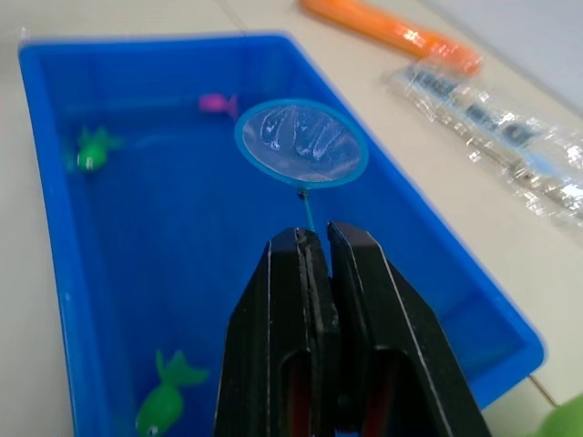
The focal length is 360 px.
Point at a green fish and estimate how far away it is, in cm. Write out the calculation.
Position in the image: (96, 145)
Edge pixels: (79, 137), (106, 159)
Size in pixels = sqrt((106 - 79)**2 + (159 - 137)**2) = 35 px
True size ~ 2.6 cm
Distance = focal length * true size / size in pixels = 360 * 2.6 / 35 = 26.7 cm
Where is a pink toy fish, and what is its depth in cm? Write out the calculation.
Position in the image: (213, 104)
Edge pixels: (198, 103), (237, 107)
Size in pixels = sqrt((237 - 198)**2 + (107 - 103)**2) = 39 px
True size ~ 3.6 cm
Distance = focal length * true size / size in pixels = 360 * 3.6 / 39 = 33.2 cm
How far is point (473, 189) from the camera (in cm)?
34.3
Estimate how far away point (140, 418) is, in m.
0.162
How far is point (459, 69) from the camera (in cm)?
49.2
